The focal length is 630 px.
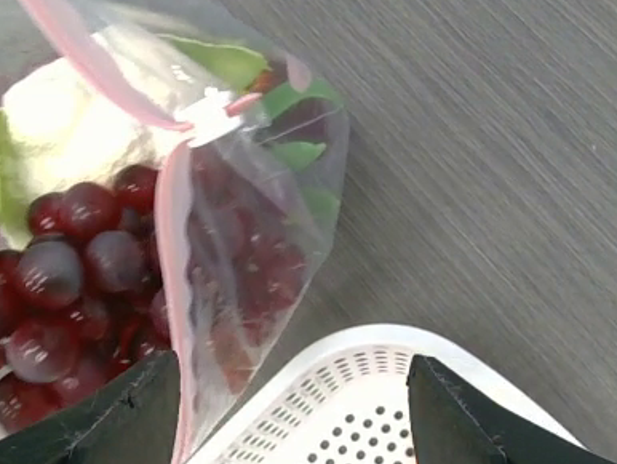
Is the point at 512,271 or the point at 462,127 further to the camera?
the point at 462,127

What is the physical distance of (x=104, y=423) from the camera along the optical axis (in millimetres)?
94

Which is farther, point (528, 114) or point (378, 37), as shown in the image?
point (378, 37)

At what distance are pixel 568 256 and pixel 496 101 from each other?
12.0 cm

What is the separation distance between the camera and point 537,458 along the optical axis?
0.265 ft

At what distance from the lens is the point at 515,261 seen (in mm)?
419

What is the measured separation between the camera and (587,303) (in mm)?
404

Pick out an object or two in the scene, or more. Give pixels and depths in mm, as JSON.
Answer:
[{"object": "zipper", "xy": [93, 45], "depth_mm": 159}]

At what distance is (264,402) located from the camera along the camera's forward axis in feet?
1.091

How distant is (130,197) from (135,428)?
0.127 m

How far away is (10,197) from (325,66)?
300mm

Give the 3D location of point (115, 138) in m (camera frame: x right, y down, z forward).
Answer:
(-0.070, -0.033, 0.230)

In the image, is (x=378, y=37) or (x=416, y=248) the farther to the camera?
(x=378, y=37)

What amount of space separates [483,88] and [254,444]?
29.0cm

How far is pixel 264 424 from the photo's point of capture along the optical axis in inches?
13.72

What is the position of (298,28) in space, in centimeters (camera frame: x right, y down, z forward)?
(-0.8, -15.4, 49.1)

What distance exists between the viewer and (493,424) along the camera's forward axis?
0.313ft

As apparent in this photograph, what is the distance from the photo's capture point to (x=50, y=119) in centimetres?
22.9
